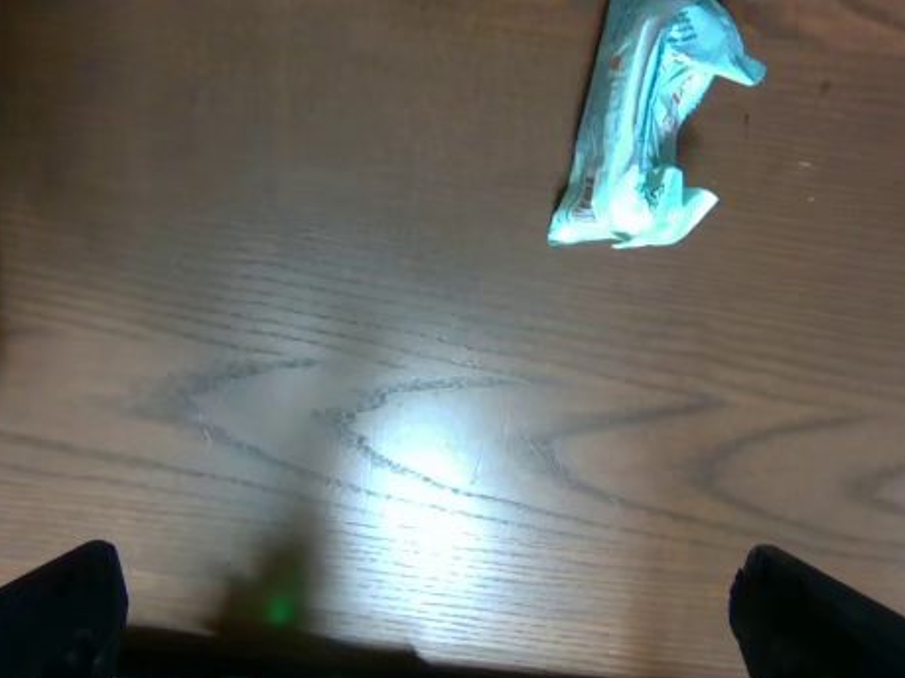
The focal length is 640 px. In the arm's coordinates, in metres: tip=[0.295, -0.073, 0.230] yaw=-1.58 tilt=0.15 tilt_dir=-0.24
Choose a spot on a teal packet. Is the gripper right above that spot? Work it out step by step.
Teal packet: pixel (671, 46)
Where the gripper would land: (408, 275)
Error right in the picture ≈ 0.101 m
Error up in the picture ≈ 0.101 m
Picture right, in the arm's axes = (cos(yaw), sin(yaw)) = (cos(-1.58), sin(-1.58)) = (-0.009, -1.000)
Picture up, in the arm's axes = (-sin(yaw), cos(yaw)) = (1.000, -0.009)
Move = error right * picture right + error up * picture up = 0.101 * (-0.009, -1.000) + 0.101 * (1.000, -0.009) = (0.100, -0.102) m
Target = tip + move = (0.295, -0.073) + (0.100, -0.102) = (0.395, -0.175) m
Distance to move = sqrt(0.100^2 + (-0.102)^2) = 0.143 m
Lined up (within 0.02 m)? 0.143 >= 0.02, so no
